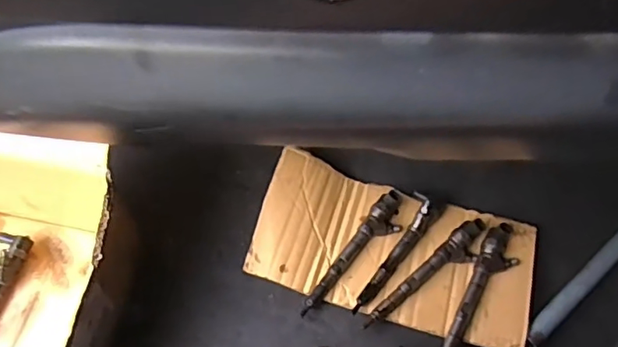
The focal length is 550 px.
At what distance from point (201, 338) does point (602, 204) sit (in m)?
0.648

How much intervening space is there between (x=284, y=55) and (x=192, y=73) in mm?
29

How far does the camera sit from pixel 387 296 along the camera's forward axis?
2.448 feet

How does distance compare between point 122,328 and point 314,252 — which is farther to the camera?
point 314,252

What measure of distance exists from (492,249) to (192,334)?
426mm

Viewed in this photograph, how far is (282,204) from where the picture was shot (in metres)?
0.800

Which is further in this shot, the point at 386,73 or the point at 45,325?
the point at 45,325

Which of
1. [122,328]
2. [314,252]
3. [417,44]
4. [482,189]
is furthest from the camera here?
[482,189]

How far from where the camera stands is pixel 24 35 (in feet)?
0.567

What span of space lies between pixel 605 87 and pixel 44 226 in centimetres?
79.5

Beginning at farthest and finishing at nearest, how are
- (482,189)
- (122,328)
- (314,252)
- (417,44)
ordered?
(482,189), (314,252), (122,328), (417,44)

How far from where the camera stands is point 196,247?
0.799 meters

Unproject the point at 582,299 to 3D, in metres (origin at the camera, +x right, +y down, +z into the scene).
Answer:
(0.361, 0.167, 0.750)

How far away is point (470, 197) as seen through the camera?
35.34 inches

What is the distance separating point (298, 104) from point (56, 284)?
2.290 feet

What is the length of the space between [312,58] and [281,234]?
24.91 inches

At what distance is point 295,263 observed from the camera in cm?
77.0

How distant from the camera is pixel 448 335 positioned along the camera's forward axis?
725 millimetres

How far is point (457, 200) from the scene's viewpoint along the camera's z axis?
35.36 inches

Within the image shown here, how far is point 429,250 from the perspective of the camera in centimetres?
79.1

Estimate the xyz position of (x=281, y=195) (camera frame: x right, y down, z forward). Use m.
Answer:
(-0.041, 0.033, 0.804)

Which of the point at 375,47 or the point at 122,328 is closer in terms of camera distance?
the point at 375,47

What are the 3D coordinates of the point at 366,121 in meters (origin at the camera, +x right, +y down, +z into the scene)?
(0.018, -0.016, 0.177)
